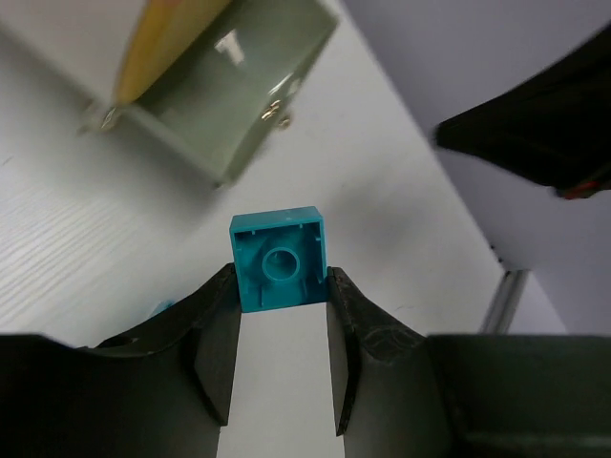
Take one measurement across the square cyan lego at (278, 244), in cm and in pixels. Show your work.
Real size ≈ 3.6 cm
Endpoints: (274, 210), (286, 306)
Size in the image = √((286 - 274)² + (306 - 210)²) = 97 px
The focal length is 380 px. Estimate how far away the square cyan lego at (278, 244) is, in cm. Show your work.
Distance = focal length · real size / size in the image = 380 · 3.6 / 97 = 14.1 cm
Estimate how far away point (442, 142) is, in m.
0.24
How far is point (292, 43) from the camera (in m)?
0.37
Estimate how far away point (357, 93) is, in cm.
48.5
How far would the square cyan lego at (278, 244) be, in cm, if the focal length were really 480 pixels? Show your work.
Distance = focal length · real size / size in the image = 480 · 3.6 / 97 = 17.8 cm
